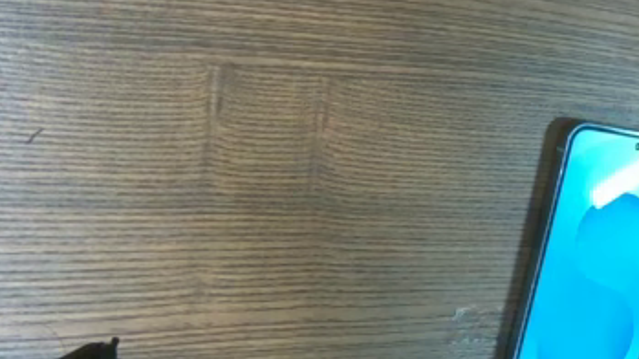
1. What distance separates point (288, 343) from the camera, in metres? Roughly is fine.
0.23 m
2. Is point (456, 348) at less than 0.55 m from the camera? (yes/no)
yes
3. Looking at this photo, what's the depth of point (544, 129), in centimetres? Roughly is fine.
23 cm
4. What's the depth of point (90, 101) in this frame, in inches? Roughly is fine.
8 in
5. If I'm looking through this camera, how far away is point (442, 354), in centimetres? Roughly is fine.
25 cm
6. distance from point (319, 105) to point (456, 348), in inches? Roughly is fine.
5 in
